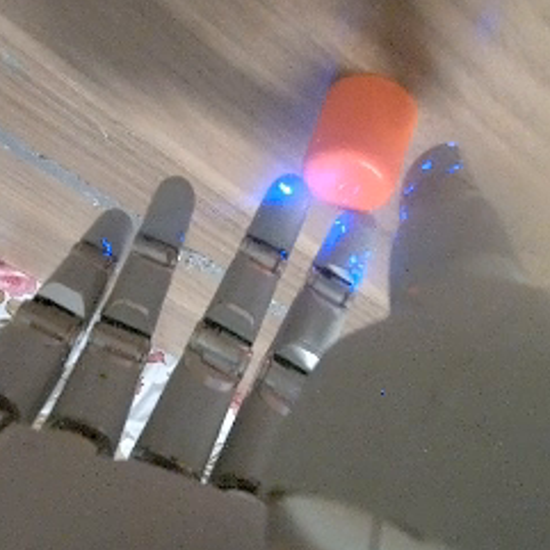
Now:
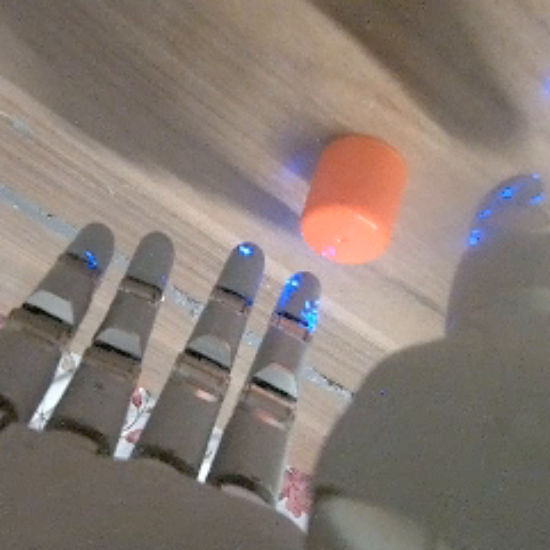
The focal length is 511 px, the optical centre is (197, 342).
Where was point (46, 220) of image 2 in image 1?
[38, 161]
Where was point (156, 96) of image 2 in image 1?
[150, 32]
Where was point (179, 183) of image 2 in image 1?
[174, 126]
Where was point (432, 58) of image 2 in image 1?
out of view
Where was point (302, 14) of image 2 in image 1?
out of view
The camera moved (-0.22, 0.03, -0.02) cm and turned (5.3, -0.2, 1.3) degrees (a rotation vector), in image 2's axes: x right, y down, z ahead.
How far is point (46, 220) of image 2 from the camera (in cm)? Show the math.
Same point in image 1: (38, 161)
Lens distortion: small, but non-square pixels can throw off triangulation
Estimated depth ≈ 27.6 cm
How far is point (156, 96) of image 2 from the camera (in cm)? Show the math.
Same point in image 1: (150, 32)
Lens distortion: small, but non-square pixels can throw off triangulation
Estimated depth ≈ 16.8 cm
